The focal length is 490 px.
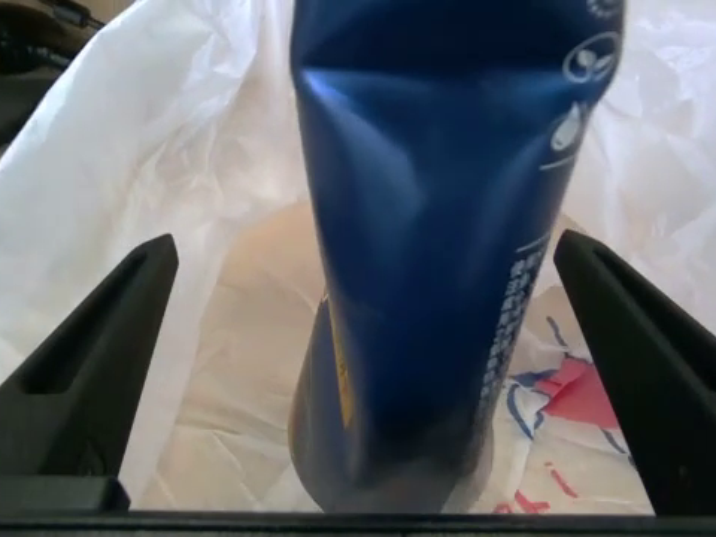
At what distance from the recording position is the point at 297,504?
16.1 centimetres

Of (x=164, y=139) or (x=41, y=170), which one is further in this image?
(x=164, y=139)

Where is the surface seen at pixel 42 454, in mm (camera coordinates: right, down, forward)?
(-42, 25, 63)

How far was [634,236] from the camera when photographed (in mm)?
192

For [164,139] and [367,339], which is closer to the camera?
[367,339]

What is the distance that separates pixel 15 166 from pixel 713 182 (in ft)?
0.66

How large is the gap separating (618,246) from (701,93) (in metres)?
0.06

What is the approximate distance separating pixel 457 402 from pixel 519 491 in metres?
0.09

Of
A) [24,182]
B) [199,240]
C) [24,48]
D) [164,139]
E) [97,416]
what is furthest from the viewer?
[24,48]

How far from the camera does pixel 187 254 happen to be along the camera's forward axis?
0.17 m

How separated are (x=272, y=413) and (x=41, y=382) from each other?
0.11 m

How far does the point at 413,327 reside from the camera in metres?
0.08

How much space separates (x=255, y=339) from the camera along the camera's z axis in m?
0.20

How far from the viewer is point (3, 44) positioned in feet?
1.47

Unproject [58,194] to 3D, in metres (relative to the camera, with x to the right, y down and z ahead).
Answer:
(-0.068, -0.017, 0.109)

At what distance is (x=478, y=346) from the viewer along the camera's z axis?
3.23 inches

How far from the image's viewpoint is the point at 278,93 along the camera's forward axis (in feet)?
0.56
